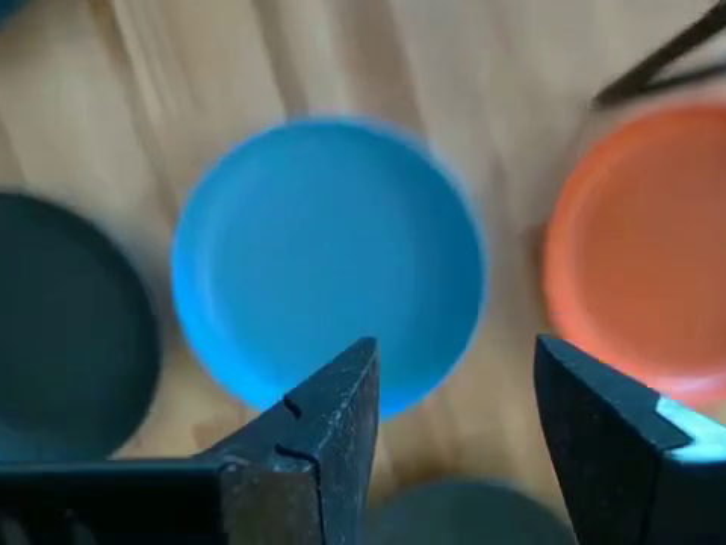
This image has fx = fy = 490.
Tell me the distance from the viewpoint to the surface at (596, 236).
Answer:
Close to 0.318 m.
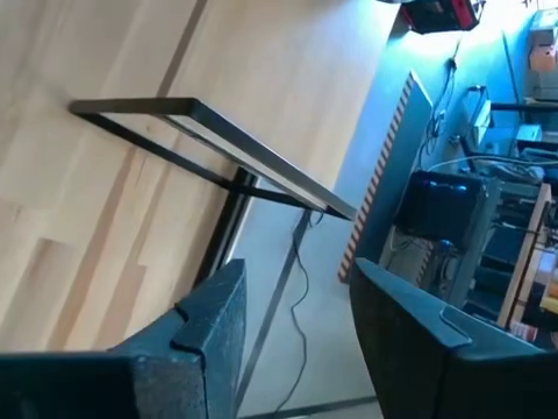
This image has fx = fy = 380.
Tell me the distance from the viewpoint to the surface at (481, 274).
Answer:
Close to 2.860 m.
